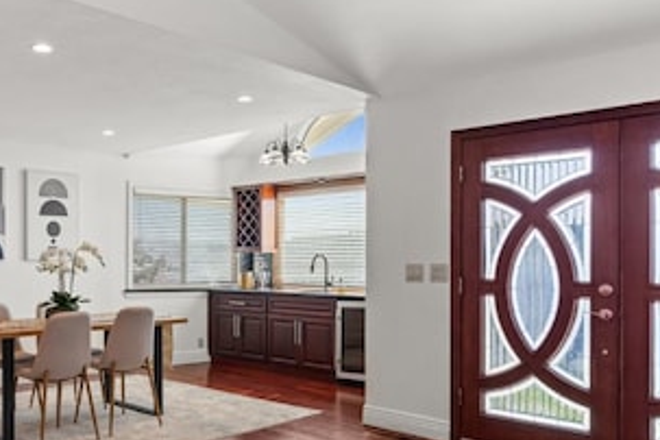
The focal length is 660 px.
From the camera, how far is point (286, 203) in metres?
8.31

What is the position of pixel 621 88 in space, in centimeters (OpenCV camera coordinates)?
(156, -72, 415)

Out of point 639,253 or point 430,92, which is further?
point 430,92

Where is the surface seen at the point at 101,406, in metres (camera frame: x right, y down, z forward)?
(-1.88, 1.54, 5.11)

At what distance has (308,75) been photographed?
170 inches

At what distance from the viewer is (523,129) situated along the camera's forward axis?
4460 millimetres

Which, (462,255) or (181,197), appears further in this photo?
(181,197)

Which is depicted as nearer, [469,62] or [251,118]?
[469,62]

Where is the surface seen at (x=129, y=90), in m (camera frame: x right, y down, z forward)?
(-1.45, -0.94, 4.64)

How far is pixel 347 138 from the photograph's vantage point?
304 inches

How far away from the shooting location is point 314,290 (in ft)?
25.3

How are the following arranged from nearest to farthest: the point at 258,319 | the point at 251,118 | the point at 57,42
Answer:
the point at 57,42
the point at 251,118
the point at 258,319

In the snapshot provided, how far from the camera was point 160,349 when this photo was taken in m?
5.05

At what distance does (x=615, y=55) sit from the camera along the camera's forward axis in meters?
4.17

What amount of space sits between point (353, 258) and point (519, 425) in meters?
3.57

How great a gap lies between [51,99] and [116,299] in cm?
309

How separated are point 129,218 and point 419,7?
4.79 meters

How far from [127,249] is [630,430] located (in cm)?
526

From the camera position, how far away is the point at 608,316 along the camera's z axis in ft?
13.6

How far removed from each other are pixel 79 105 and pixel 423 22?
2713mm

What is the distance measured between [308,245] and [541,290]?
13.2ft

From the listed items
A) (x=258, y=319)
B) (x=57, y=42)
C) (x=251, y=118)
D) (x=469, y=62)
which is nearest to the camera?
(x=57, y=42)

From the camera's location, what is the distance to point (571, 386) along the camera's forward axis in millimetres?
4242
